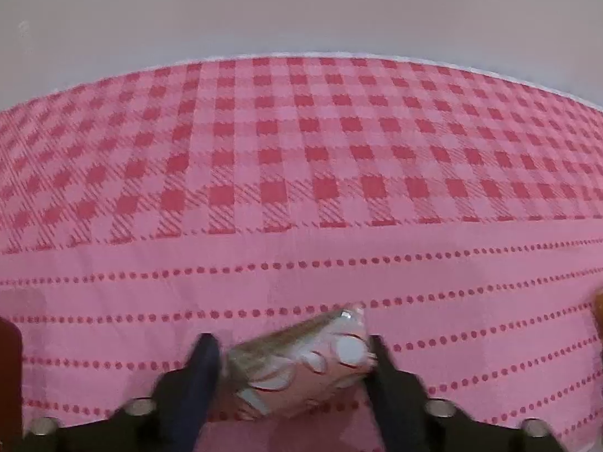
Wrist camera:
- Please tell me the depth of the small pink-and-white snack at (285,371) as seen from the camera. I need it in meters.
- I'd say 0.095 m.
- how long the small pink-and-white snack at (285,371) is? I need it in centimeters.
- Roughly 4.3 cm.
